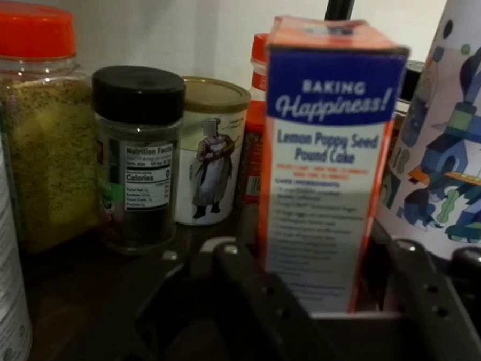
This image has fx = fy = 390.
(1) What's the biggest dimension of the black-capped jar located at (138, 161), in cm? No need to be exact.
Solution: Around 12 cm.
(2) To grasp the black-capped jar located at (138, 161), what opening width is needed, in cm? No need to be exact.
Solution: Around 5 cm.
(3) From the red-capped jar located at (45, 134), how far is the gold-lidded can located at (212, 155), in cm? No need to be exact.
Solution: Around 11 cm.
